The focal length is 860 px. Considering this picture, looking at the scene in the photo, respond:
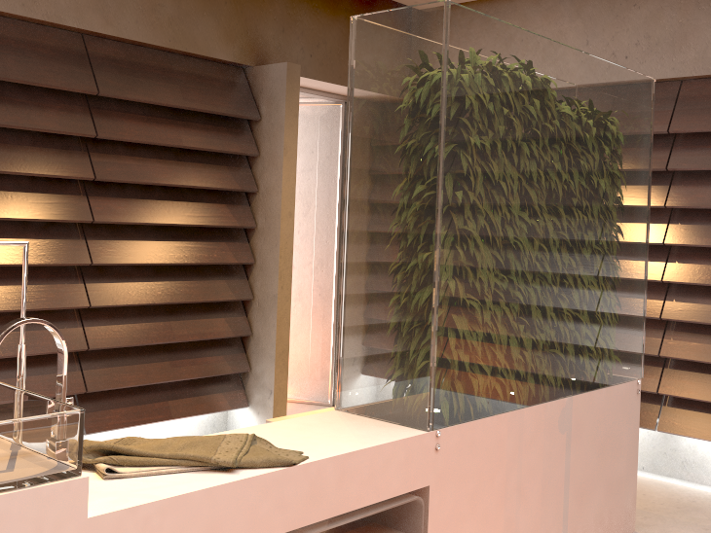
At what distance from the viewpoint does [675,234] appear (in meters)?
4.42

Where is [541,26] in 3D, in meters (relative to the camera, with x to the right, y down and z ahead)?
(1.07, -1.38, 4.94)

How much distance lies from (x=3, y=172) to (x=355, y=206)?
169cm

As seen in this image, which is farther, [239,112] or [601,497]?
[239,112]

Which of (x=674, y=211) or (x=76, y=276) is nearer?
(x=76, y=276)

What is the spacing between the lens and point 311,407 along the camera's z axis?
5577 mm

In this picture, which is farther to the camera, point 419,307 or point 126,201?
point 126,201

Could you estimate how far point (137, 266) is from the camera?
4089 millimetres

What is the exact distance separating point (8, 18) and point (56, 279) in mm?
1134

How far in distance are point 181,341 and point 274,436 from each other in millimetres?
2024

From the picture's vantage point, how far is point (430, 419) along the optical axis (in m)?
2.43

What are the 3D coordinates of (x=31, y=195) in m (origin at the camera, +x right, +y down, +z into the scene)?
(-1.37, -0.30, 3.61)

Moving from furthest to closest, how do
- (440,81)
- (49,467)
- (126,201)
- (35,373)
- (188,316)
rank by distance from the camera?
(188,316), (126,201), (35,373), (440,81), (49,467)

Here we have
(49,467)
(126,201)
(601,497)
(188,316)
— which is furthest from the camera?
(188,316)

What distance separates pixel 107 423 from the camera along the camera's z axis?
393 cm

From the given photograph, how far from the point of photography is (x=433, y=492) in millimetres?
2460

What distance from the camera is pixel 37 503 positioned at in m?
1.53

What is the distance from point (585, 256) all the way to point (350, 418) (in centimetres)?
110

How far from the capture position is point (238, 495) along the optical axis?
1.90 m

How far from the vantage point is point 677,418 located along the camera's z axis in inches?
175

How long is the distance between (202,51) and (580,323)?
92.3 inches

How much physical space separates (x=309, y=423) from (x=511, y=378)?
0.69 metres

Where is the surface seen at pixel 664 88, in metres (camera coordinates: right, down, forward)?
(1.62, -0.94, 4.55)
